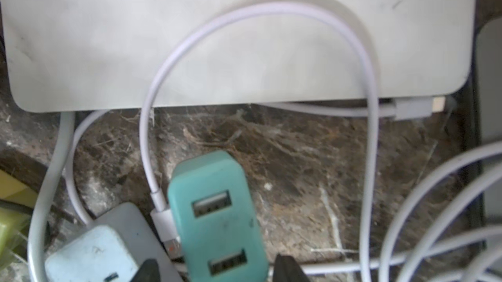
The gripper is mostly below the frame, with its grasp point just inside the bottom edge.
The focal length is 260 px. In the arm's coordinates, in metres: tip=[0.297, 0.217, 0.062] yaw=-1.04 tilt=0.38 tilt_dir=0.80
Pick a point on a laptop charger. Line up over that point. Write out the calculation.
Laptop charger: at (217, 225)
Going straight down, the gripper lands at: (220, 266)
Error right in the picture ~ -0.001 m
Error up in the picture ~ 0.014 m
Picture right, in the arm's axes = (cos(yaw), sin(yaw)) = (cos(-1.04), sin(-1.04)) = (0.506, -0.862)
Picture up, in the arm's axes = (-sin(yaw), cos(yaw)) = (0.862, 0.506)
Move = error right * picture right + error up * picture up = -0.001 * (0.506, -0.862) + 0.014 * (0.862, 0.506) = (0.012, 0.008) m
New position = tip + move = (0.297, 0.217) + (0.012, 0.008) = (0.309, 0.225) m
Length of the move = sqrt(0.012**2 + 0.008**2) = 0.014 m
Lined up before the move (within 0.02 m)? 0.014 < 0.02, so yes
